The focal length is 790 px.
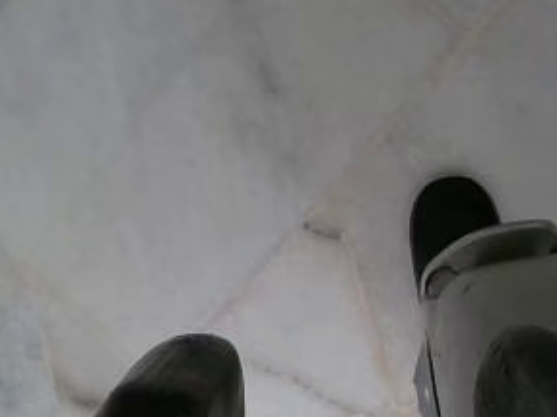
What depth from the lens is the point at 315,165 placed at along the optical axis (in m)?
0.63

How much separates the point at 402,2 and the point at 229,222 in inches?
8.59

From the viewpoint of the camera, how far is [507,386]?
8.9cm

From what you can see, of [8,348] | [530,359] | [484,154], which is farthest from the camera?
[8,348]

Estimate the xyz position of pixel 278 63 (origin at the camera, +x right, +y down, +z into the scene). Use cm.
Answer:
(0.0, -11.2, 63.7)

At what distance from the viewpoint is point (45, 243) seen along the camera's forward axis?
2.249 feet

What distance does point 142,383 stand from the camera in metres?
0.08

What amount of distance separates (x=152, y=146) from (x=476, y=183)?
26.1 centimetres

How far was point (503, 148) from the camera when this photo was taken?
1.987 ft

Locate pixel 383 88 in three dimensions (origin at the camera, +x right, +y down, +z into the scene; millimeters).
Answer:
(81, -92, 623)

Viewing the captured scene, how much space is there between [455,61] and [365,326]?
0.718 feet

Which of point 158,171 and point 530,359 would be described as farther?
point 158,171

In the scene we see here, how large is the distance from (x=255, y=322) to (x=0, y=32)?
1.061 feet

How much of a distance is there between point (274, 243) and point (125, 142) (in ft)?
0.49

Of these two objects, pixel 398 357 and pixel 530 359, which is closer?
pixel 530 359

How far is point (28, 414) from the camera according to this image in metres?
0.70

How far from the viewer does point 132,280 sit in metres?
0.67

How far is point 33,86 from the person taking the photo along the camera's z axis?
2.228 ft

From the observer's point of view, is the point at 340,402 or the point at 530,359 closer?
the point at 530,359

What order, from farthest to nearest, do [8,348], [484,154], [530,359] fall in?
[8,348], [484,154], [530,359]

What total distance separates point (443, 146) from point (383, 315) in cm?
14.0

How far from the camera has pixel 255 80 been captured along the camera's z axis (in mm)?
640

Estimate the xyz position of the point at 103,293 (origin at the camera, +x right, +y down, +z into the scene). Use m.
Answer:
(-0.149, 0.073, 0.677)
